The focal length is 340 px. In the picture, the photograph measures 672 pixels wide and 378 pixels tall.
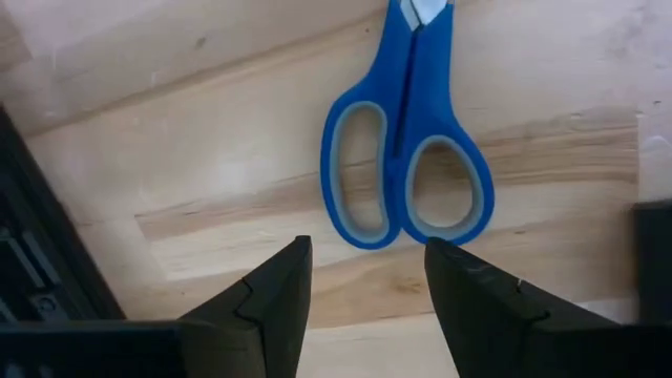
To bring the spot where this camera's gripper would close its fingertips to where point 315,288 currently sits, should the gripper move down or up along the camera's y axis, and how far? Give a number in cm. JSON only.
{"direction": "down", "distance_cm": 3.2}

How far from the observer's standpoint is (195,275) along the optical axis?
19.2 centimetres

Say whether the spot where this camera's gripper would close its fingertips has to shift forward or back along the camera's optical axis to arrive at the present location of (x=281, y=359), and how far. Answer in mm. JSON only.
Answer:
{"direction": "back", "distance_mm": 39}

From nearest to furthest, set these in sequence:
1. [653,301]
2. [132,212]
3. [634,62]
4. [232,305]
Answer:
1. [232,305]
2. [634,62]
3. [653,301]
4. [132,212]

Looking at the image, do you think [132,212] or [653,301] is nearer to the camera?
[653,301]

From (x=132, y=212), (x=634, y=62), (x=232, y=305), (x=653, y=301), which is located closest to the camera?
(x=232, y=305)

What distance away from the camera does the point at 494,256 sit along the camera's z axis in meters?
0.15

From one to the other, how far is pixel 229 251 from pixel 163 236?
0.04m

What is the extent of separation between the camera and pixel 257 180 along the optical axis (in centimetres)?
16.3

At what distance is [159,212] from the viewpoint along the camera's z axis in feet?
0.59

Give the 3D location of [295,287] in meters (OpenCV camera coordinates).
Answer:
(-0.010, 0.022, 0.080)

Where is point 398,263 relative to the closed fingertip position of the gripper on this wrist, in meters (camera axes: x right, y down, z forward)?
(0.019, 0.015, 0.056)

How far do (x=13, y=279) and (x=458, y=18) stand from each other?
0.861 ft

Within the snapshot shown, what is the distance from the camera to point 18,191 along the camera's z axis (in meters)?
0.17

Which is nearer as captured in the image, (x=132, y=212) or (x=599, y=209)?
(x=599, y=209)

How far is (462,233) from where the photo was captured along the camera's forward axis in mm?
140

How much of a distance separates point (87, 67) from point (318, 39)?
4.44 inches

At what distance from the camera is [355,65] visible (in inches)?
5.40

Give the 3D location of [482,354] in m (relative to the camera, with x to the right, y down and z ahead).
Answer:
(0.031, 0.035, 0.072)

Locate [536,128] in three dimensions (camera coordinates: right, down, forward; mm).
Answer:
(78, -25, 133)

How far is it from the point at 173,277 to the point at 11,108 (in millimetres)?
121

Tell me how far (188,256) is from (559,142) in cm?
18.8

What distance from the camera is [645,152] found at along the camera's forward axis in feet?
0.42

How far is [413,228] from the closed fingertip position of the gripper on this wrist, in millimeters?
40

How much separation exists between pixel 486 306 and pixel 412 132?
0.08 m

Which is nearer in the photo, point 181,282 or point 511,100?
point 511,100

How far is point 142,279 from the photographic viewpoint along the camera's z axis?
201 mm
